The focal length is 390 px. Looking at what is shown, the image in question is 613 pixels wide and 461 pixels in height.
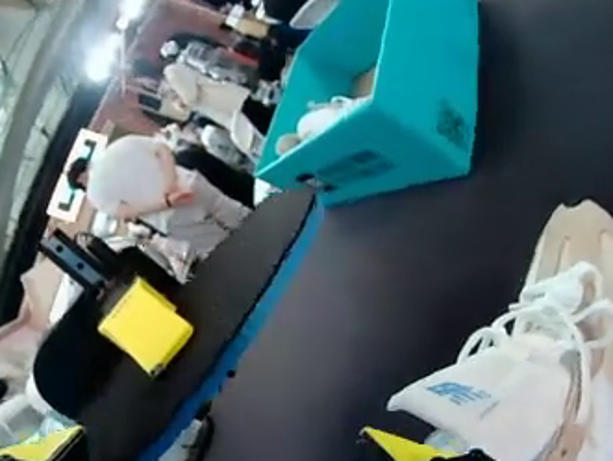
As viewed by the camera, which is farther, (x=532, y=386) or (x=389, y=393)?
(x=389, y=393)

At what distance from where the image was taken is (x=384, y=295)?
465 mm

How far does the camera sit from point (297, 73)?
730 millimetres

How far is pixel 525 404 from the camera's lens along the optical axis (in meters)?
0.13

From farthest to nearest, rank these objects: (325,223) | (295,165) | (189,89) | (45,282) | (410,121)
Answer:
(45,282) → (189,89) → (325,223) → (295,165) → (410,121)

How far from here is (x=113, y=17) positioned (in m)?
5.44

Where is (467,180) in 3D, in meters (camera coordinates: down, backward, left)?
(-0.059, -0.406, -0.180)

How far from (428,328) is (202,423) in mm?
673

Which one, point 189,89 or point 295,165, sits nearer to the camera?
point 295,165

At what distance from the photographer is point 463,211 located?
0.39 metres

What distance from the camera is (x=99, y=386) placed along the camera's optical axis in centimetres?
18.9

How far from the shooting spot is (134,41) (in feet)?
18.77

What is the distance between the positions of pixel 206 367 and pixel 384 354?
14.18 inches

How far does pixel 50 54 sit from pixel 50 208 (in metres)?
2.99

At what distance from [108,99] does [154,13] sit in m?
1.84

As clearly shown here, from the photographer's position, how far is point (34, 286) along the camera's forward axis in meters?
6.08

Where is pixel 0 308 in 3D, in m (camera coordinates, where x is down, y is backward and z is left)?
(1.347, -5.796, 5.917)

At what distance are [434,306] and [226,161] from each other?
2.95 metres

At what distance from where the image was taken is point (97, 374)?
192 millimetres

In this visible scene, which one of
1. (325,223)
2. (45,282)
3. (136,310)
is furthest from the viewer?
(45,282)

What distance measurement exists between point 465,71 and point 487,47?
0.07 meters

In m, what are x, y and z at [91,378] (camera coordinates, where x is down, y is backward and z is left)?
(0.085, -0.191, 0.124)

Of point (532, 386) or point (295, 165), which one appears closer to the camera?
point (532, 386)
